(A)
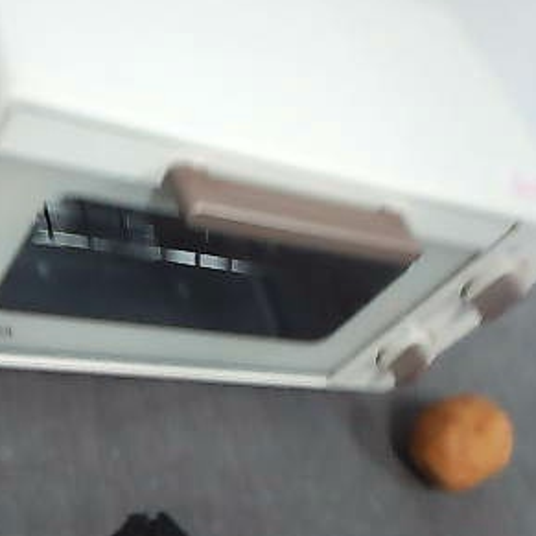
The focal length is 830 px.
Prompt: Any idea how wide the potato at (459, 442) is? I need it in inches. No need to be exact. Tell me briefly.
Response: Somewhere near 3 inches.

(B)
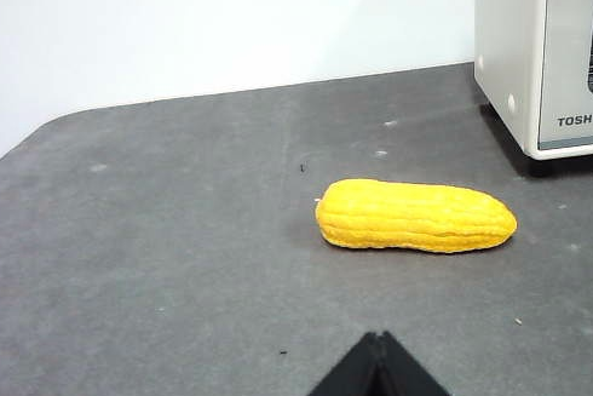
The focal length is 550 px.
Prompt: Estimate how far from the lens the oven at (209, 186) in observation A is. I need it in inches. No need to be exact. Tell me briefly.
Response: I'd say 14 inches.

